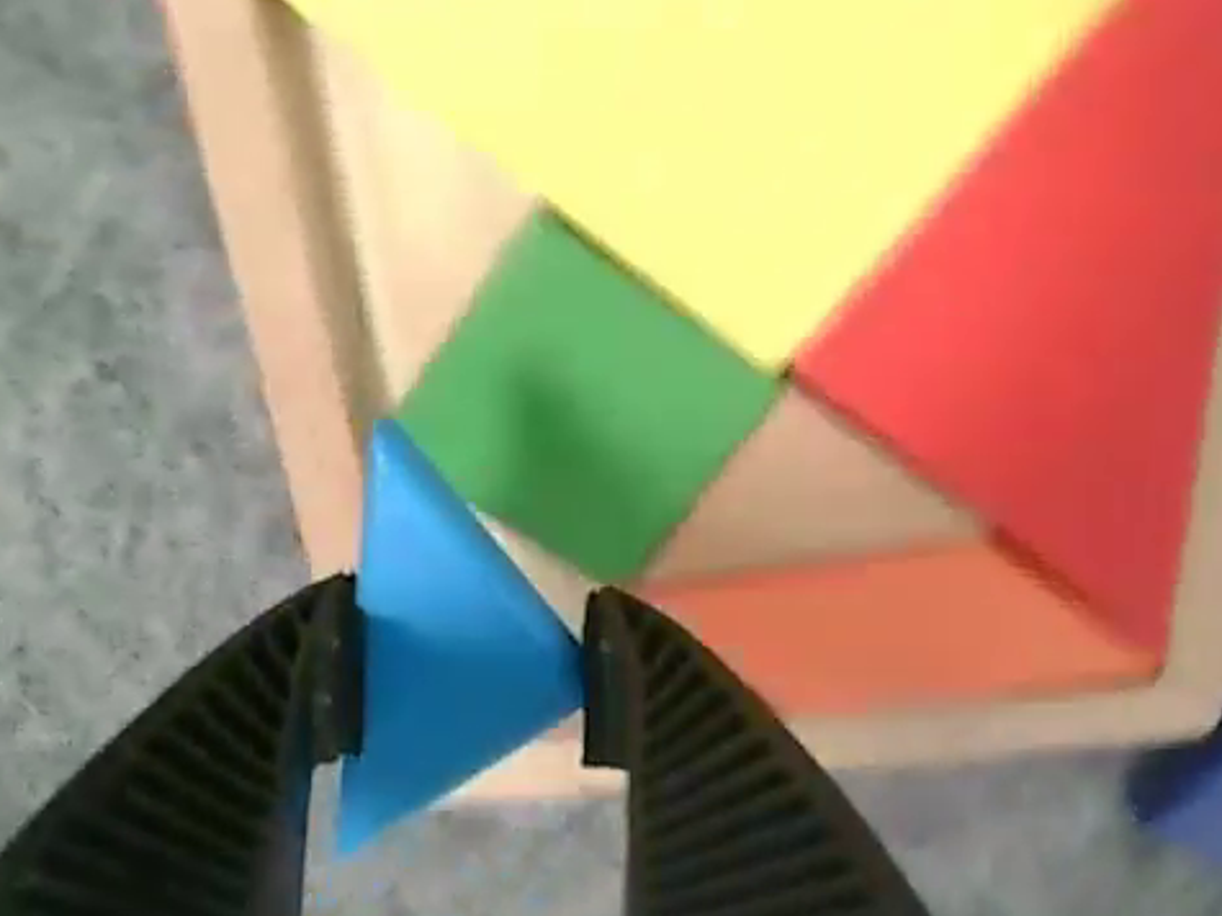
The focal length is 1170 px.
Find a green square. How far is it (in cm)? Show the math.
Position in the image: (574, 402)
Opposite edges: (458, 320), (701, 493)
Apparent size = √((701 - 458)² + (493 - 320)²) = 298 px
True size ≈ 3.8 cm
Distance = focal length · true size / apparent size = 1170 · 3.8 / 298 = 14.9 cm
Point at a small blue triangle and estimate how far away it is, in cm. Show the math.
Position in the image: (438, 693)
Opposite edges: (363, 637), (579, 656)
Apparent size = √((579 - 363)² + (656 - 637)²) = 217 px
True size ≈ 2.2 cm
Distance = focal length · true size / apparent size = 1170 · 2.2 / 217 = 11.9 cm
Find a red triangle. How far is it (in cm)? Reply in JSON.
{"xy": [1063, 335], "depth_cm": 13.8}
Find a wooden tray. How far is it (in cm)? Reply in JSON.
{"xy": [240, 160], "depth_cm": 12.9}
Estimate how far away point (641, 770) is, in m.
0.10
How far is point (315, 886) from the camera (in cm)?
19.2
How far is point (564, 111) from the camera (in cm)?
13.1
